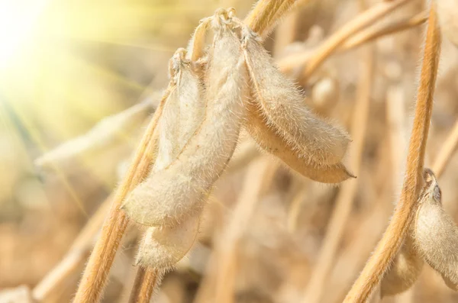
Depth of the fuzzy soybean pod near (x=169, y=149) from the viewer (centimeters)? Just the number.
20.3
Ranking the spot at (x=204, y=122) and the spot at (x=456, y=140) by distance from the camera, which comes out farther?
spot at (x=456, y=140)
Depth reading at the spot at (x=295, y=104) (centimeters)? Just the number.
20.5
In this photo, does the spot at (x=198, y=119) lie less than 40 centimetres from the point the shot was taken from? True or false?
True.
